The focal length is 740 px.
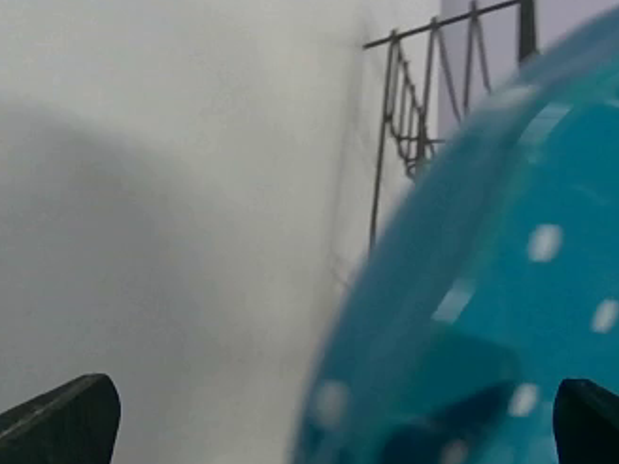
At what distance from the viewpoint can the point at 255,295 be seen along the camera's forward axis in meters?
0.340

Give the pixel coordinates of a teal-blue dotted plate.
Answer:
[559,372]

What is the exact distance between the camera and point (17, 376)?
19.3cm

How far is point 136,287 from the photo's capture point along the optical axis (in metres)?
0.246

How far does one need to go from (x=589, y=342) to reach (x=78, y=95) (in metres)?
0.156

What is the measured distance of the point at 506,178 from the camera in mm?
98

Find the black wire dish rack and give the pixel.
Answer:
(427, 89)

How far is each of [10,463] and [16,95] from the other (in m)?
0.117

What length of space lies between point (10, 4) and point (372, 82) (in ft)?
1.208

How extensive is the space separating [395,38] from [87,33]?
13.58 inches

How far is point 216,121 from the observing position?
0.995 feet

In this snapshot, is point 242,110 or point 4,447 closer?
point 4,447

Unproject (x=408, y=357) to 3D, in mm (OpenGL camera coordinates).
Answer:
(13, -16, -93)

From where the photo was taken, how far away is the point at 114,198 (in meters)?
0.236

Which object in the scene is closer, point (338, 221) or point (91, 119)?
point (91, 119)

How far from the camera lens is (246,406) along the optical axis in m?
0.329

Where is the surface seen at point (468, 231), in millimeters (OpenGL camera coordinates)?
(21, 0, -98)

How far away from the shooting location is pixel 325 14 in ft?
1.439

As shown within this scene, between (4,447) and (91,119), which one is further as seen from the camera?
(91,119)
